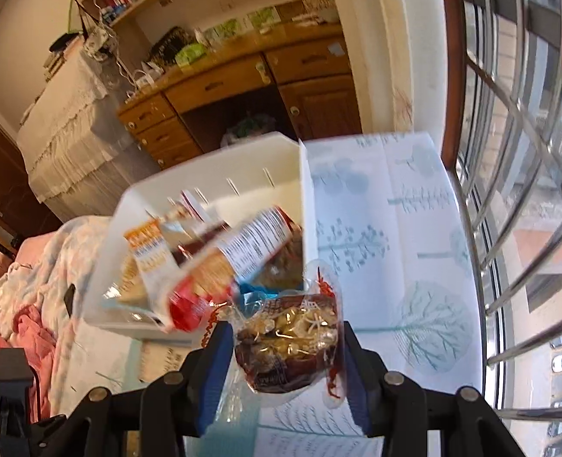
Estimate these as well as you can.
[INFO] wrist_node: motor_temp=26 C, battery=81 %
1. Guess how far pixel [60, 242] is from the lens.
~88.1 centimetres
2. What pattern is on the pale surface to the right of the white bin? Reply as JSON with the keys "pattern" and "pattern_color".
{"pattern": "trees and plants", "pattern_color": "pale blue"}
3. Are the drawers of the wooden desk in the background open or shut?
Shut
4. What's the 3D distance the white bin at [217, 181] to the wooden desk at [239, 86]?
~74.0 centimetres
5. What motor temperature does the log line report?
The log line reports a motor temperature of 26 C.
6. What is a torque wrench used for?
A torque wrench is used to tighten a bolt or nut to a specific torque.
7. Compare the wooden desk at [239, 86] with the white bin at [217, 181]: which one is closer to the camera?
the white bin
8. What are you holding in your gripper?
A clear plastic packet with dark brown contents
